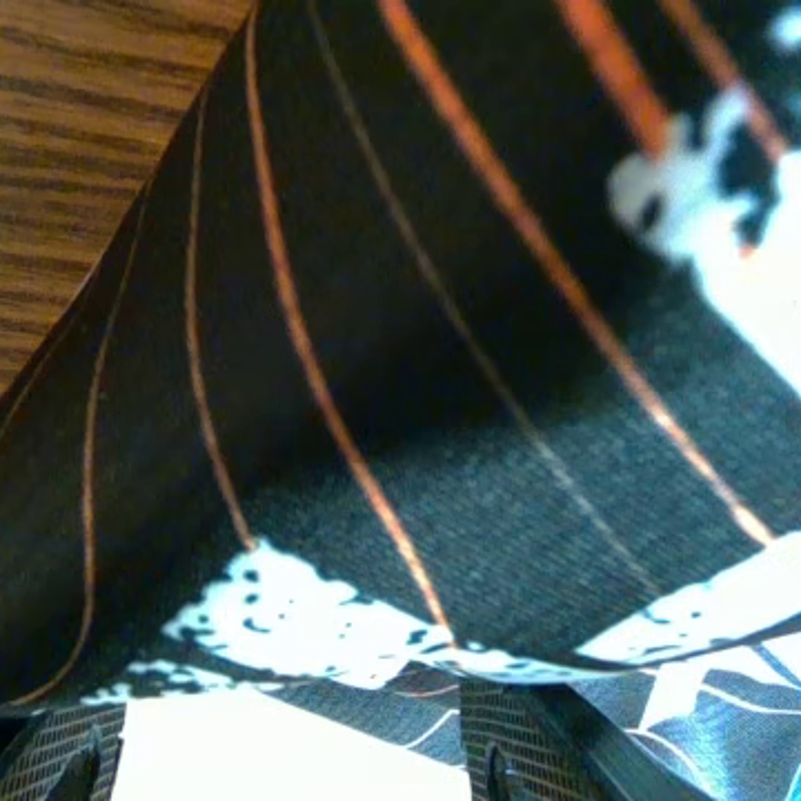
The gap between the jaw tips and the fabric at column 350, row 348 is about 5.6 cm.
